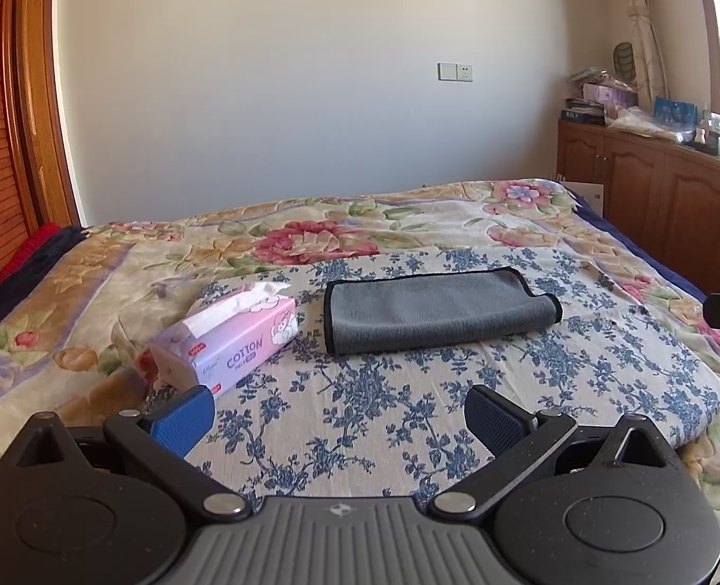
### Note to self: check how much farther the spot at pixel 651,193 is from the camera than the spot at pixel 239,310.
0.762 meters.

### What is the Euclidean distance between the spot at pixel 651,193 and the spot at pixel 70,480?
1.624 meters.

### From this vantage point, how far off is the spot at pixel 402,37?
1.425 meters.

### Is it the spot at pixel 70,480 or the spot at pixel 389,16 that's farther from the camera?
The spot at pixel 389,16.

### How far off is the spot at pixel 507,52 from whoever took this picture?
1.479 meters.

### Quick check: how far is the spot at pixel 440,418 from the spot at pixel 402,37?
1.639 meters.

